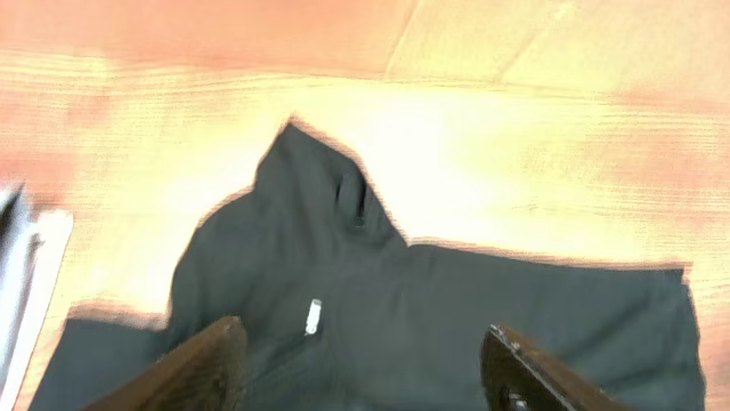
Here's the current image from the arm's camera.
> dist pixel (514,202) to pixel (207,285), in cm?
33.6 cm or so.
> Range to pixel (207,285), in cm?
32.6 cm from the camera.
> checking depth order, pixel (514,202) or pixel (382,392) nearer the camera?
The nearer one is pixel (382,392).
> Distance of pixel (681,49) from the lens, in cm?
41.2 cm.
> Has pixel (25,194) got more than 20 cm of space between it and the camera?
Yes.
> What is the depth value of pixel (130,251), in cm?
Approximately 32.1 cm.
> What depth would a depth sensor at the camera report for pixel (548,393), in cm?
6.4 cm or so.
